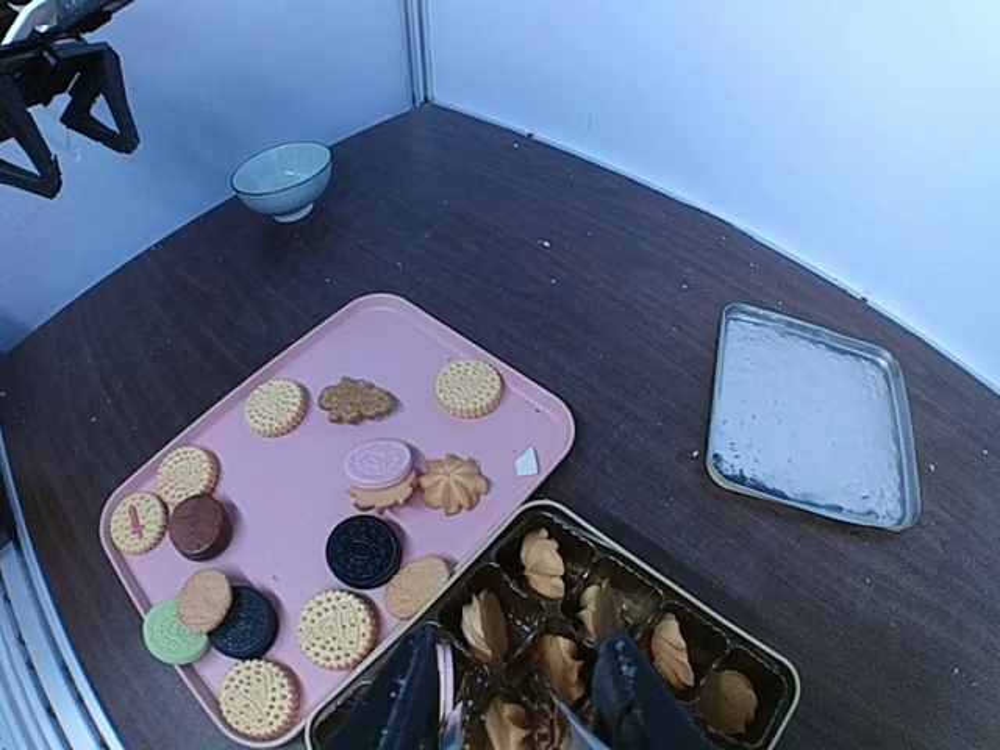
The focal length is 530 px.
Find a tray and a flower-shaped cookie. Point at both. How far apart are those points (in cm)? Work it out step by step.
Tray: pixel (283, 485), depth ≈ 33.2 cm
Flower-shaped cookie: pixel (453, 485), depth ≈ 32.7 cm
Offset across the image ≈ 11.8 cm
Depth offset = 33.2 - 32.7 = 0.5 cm
Straight-line distance = √(offset across the image² + depth offset²) = √(11.8² + 0.5²) = 11.8 cm
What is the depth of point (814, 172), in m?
0.46
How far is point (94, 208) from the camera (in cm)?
47.5
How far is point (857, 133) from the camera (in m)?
0.40
